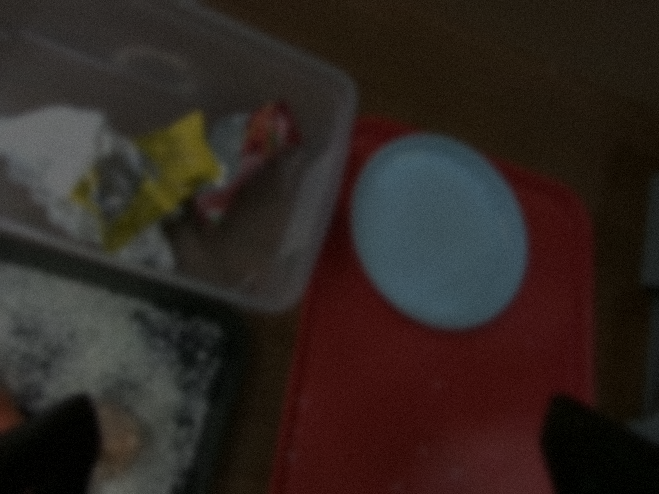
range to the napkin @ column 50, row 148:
31.5 centimeters
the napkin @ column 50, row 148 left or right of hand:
Left
